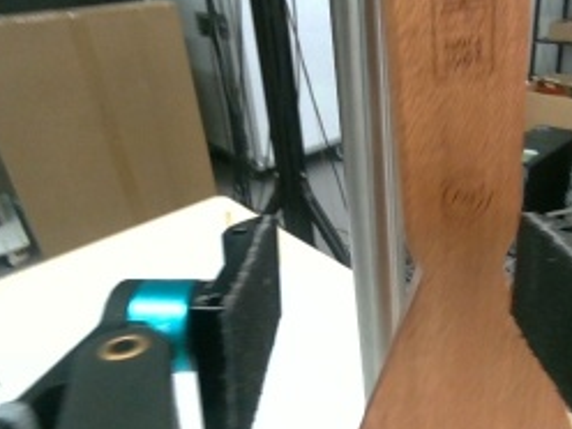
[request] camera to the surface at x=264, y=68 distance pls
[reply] 156 cm
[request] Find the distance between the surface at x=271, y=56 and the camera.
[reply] 152 cm
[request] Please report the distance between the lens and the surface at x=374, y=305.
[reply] 18 cm
